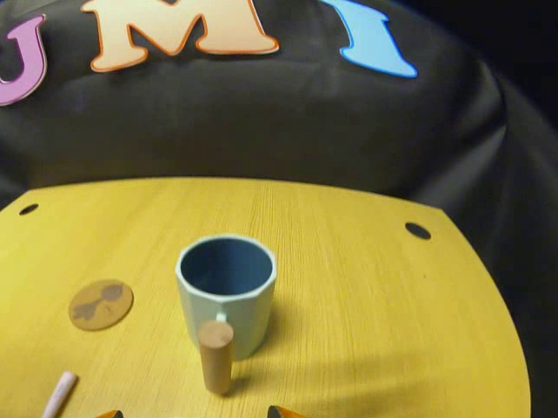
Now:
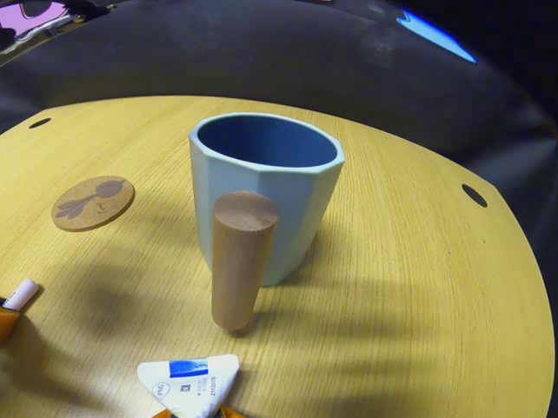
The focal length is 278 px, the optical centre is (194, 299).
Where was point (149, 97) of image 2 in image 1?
[124, 183]
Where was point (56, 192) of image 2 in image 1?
[66, 293]
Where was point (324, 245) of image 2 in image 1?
[279, 319]
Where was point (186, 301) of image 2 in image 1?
[187, 376]
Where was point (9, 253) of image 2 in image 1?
[40, 346]
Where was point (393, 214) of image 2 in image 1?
[337, 279]
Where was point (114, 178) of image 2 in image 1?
[114, 282]
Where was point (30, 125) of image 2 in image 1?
[20, 211]
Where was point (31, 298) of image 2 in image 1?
[72, 385]
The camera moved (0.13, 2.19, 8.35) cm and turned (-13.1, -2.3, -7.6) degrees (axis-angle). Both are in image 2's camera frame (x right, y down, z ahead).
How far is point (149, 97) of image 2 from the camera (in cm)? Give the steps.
Match in image 1: (124, 183)
Lens distortion: too large to triangulate
Estimated depth ~ 43.4 cm
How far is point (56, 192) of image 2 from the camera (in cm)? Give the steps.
Match in image 1: (66, 293)
Lens distortion: too large to triangulate
Estimated depth ~ 26.2 cm
